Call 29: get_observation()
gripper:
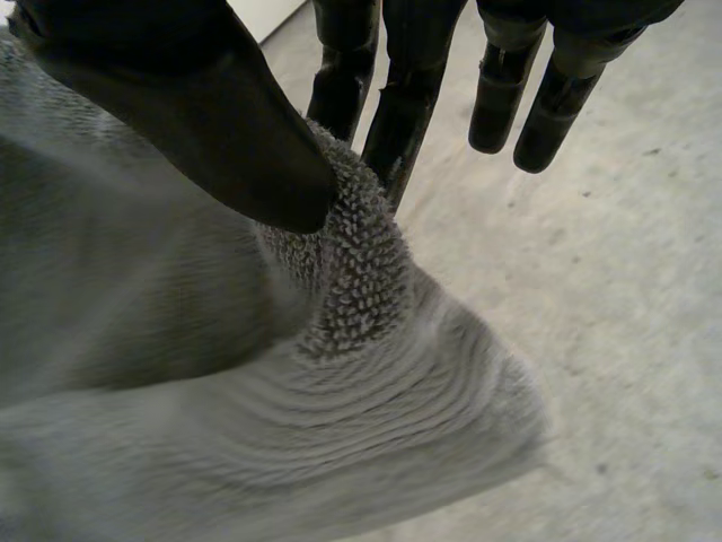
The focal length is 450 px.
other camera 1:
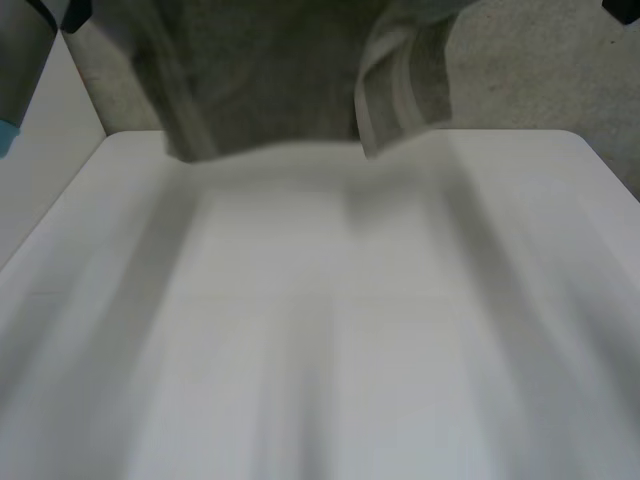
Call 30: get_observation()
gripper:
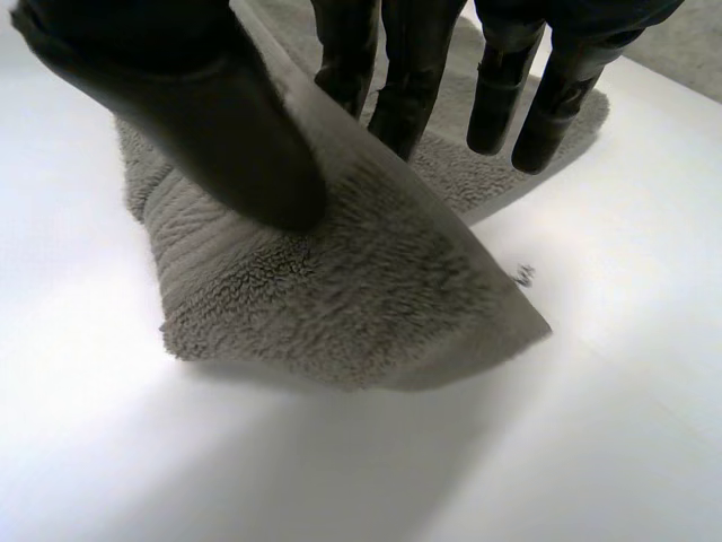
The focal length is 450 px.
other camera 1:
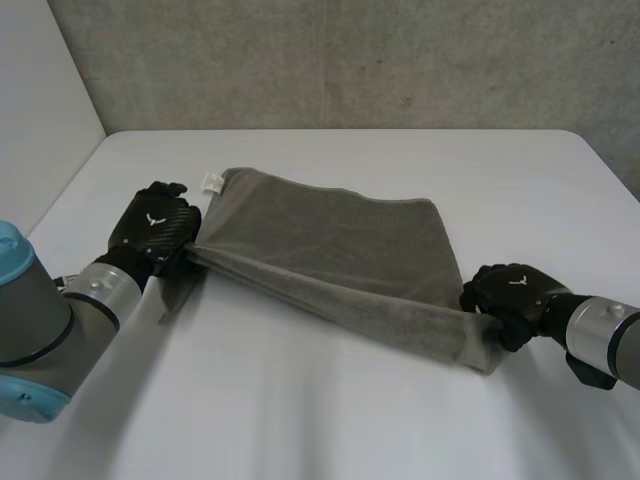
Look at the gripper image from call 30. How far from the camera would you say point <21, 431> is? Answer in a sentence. It's roughly 20.6 cm from the lens.
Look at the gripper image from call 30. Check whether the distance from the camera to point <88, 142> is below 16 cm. nope
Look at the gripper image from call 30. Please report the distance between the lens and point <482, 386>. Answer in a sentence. I'd estimate 25.4 cm.
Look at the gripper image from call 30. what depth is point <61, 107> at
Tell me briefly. Maybe 31.8 cm.
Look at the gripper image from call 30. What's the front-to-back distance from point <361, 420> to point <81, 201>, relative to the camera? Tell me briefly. 5.1 cm behind.
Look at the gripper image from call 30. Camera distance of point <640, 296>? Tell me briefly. Maybe 31.5 cm.
